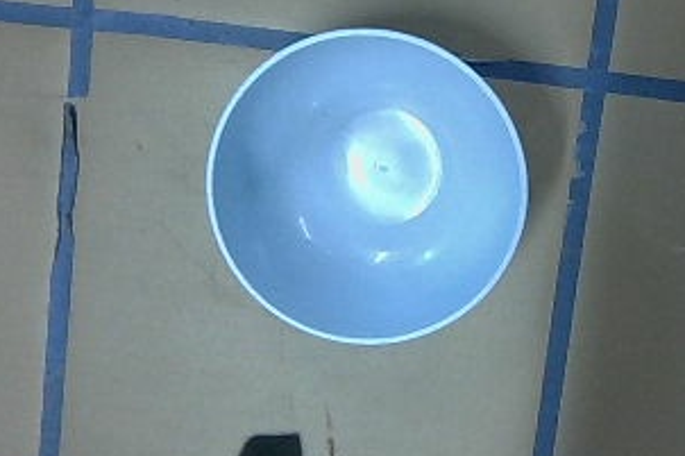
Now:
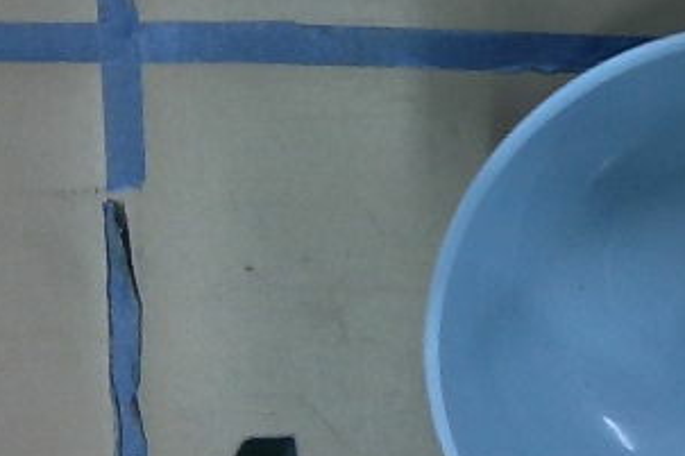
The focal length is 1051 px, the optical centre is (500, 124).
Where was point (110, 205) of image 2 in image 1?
[68, 105]
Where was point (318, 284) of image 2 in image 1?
[176, 160]
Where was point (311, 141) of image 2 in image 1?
[179, 80]
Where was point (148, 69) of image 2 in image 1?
[96, 34]
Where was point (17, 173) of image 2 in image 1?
[20, 83]
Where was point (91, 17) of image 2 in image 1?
[69, 3]
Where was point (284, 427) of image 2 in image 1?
[150, 237]
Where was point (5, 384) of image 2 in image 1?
[0, 201]
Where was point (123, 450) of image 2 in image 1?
[61, 245]
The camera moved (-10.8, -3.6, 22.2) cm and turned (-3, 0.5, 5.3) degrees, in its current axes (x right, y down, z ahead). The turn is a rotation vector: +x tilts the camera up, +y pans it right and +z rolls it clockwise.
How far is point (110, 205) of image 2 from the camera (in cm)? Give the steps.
Match in image 1: (68, 105)
Lens distortion: small
Without the rotation = (68, 105) rotated by (3, -0.5, -5.3) degrees = (54, 90)
Disparity in y = 90 - 205 = -115 px
Pixels from centre = 90 - 124 = -34 px
Depth = (focal length · move down - pixels from centre · move ahead) / disparity = (1051 · (-3.6) - (-34) · 22.2) / (-115) = (-3783.6 - (-754.8)) / (-115) = -3028.8 / (-115) = 26.3 cm
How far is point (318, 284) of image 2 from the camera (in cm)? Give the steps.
Match in image 1: (176, 160)
Lens distortion: small
Without the rotation = (176, 160) rotated by (3, -0.5, -5.3) degrees = (169, 135)
Disparity in x = 169 - 318 = -149 px
Pixels from centre = 169 - 500 = -331 px
Depth = (focal length · move right - pixels from centre · move ahead) / disparity = (1051 · (-10.8) - (-331) · 22.2) / (-149) = (-11350.8 - (-7348.2)) / (-149) = -4002.6 / (-149) = 26.9 cm
